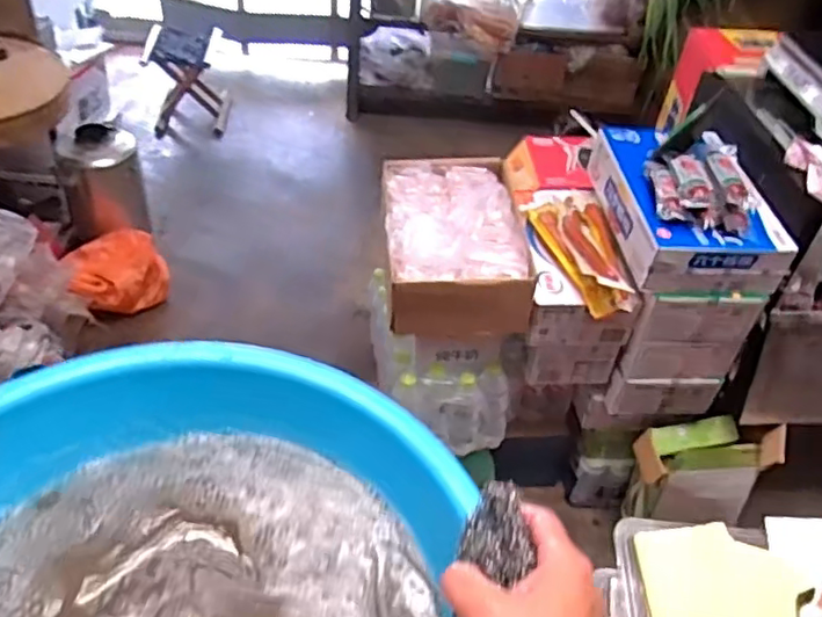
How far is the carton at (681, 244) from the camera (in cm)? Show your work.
Opposite edges: (587, 167), (778, 285)
Actual span ≈ 43.4 cm
Span in pixels = √((778 - 587)² + (285 - 167)²) = 225 px
Focal length ≈ 700 px
Distance from the camera = focal length × actual span / span in pixels = 700 × 43.4 / 225 = 135.0 cm
